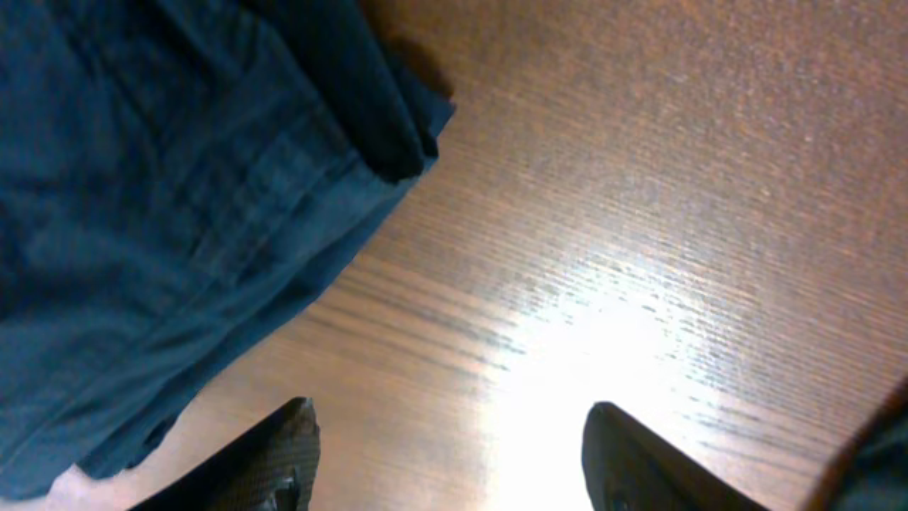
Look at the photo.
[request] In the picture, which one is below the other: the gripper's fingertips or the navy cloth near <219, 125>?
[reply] the gripper's fingertips
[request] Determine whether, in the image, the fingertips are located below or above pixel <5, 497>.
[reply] above
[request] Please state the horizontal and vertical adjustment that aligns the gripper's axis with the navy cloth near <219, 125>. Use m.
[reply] left 0.075, up 0.047
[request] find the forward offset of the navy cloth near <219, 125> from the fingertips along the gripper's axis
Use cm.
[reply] 8.0
